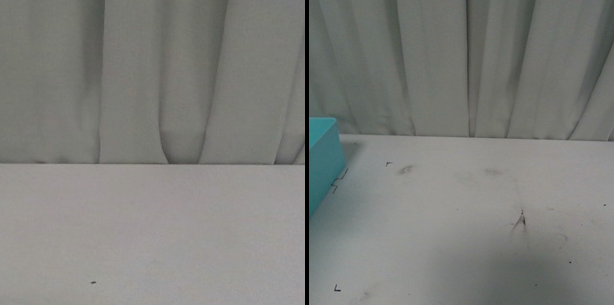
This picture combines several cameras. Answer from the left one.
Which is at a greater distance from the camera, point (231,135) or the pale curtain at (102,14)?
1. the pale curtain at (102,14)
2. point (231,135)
2. point (231,135)
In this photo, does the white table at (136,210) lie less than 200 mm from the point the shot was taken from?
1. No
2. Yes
1. No
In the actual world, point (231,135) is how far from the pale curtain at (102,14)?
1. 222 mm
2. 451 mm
1. 222 mm
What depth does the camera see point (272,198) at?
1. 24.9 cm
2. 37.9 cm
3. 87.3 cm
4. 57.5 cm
4. 57.5 cm
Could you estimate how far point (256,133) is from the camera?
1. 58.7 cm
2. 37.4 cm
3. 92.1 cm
1. 58.7 cm
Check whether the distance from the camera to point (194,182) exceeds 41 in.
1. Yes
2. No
2. No
